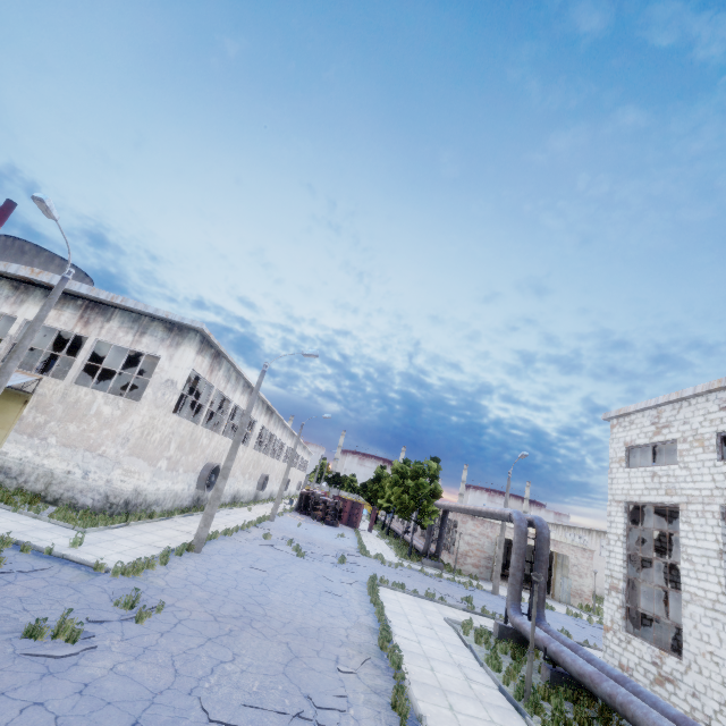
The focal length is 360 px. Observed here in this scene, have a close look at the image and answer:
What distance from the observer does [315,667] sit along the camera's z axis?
8.80 metres

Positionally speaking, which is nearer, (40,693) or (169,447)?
(40,693)

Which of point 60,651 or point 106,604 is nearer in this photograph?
point 60,651

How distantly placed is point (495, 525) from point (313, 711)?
31.6m

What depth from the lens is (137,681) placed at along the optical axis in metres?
6.54

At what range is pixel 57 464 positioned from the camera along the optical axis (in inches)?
676

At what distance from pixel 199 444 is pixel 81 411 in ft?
23.1

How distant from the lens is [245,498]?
38.4 m

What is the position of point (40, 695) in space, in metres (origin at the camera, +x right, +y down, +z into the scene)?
(-4.96, 5.12, 5.58)

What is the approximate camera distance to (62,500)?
54.7ft

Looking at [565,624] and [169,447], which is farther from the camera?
[565,624]

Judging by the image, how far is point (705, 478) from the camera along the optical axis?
1312 cm

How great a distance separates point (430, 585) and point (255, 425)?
67.4 feet

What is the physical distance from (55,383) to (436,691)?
21064 mm

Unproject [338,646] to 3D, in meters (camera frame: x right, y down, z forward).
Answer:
(-0.70, 8.09, 10.38)

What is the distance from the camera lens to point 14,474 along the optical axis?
55.6ft

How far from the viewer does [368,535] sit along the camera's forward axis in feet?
138

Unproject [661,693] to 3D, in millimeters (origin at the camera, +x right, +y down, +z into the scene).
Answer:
(10370, 11472, 12594)

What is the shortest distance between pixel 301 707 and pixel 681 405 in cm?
1704

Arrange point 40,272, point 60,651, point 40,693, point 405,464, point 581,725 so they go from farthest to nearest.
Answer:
point 405,464 → point 40,272 → point 581,725 → point 60,651 → point 40,693

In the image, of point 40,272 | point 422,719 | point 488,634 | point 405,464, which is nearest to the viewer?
point 422,719

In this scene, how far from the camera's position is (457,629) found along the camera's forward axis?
584 inches

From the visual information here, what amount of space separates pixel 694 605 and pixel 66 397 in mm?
27569
